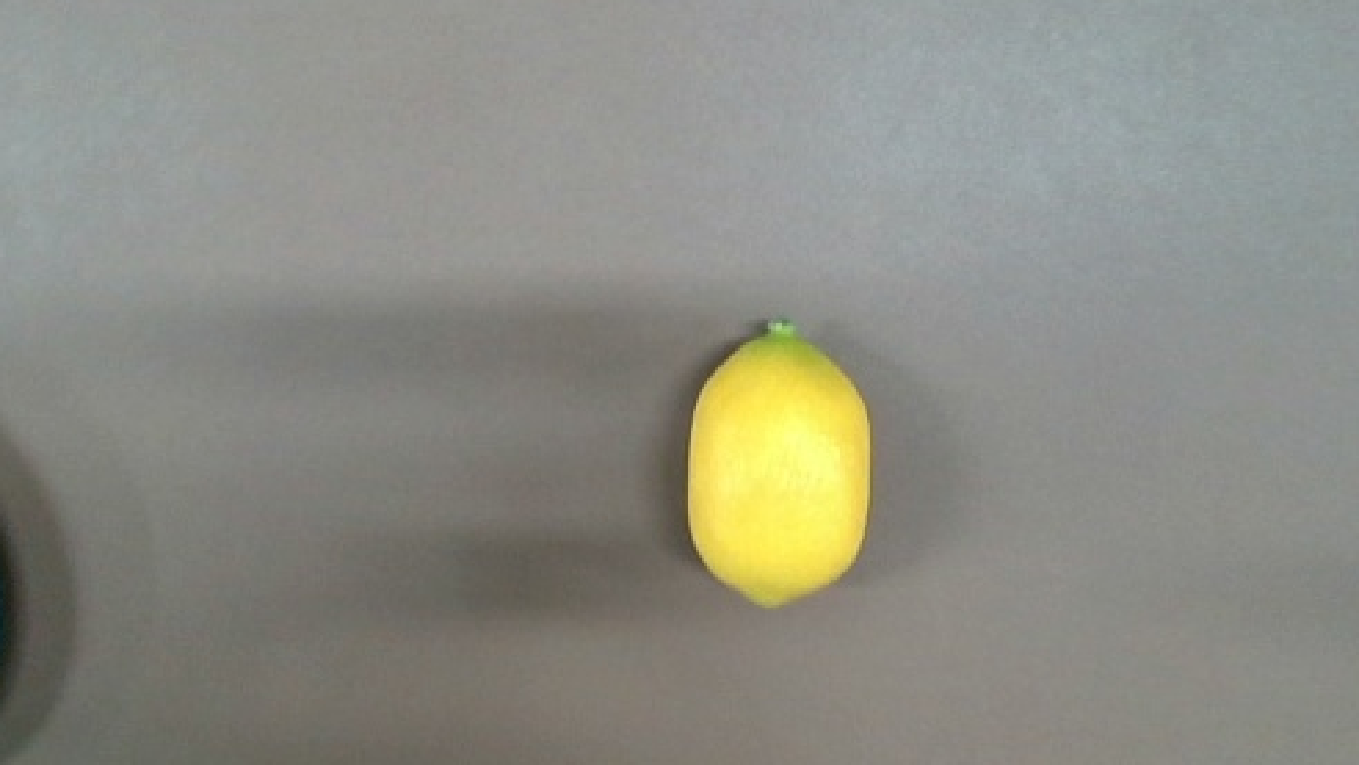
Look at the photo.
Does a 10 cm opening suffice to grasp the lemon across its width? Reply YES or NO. YES
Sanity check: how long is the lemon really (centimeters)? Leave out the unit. 9.2
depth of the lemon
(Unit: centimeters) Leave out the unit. 32.4
